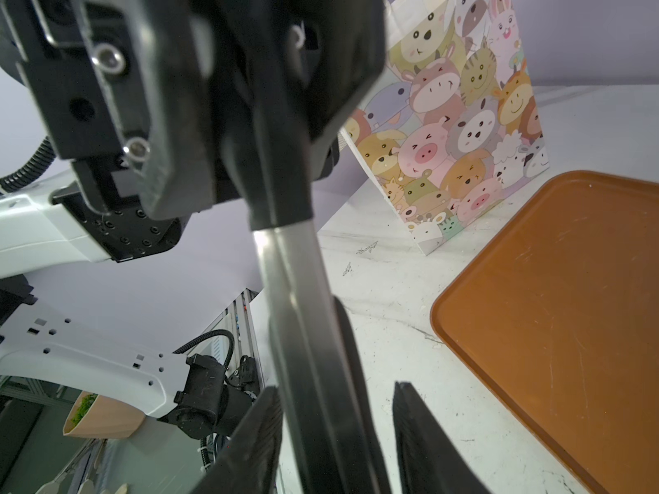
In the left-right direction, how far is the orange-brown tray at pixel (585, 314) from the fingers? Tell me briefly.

Close to 25.1cm to the right.

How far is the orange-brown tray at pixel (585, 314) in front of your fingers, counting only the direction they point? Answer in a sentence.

It's 15.0cm.

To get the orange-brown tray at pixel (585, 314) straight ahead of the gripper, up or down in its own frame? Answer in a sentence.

Shift down.

